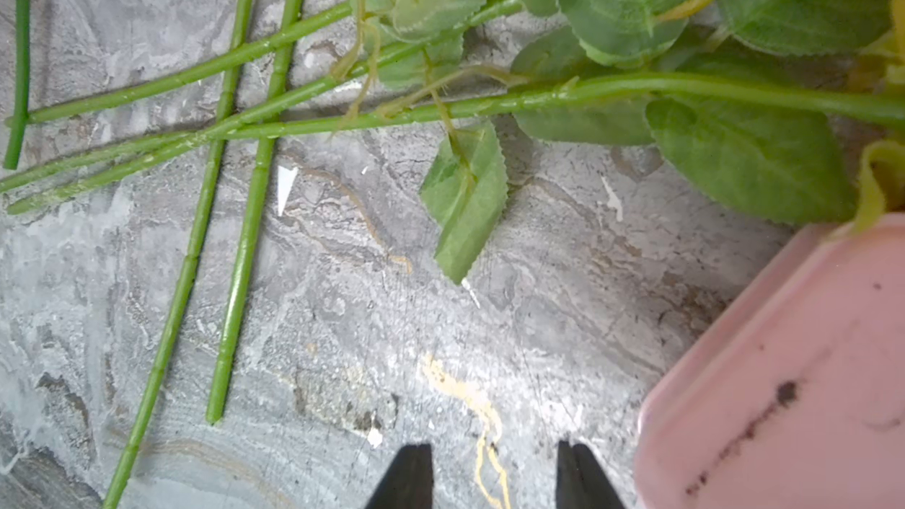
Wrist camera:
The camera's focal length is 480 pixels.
What lateral and vertical jog brings the TCP onto the line toward the pink case near (898, 458)? Tell me briefly.

The move is 7.9 centimeters right and 0.1 centimeters up.

Tool tip moves 20 centimeters along its heading. Still short of the stem near (239, 287) afterwards? (yes/no)

No

The stem near (239, 287) right of the gripper? (yes/no)

No

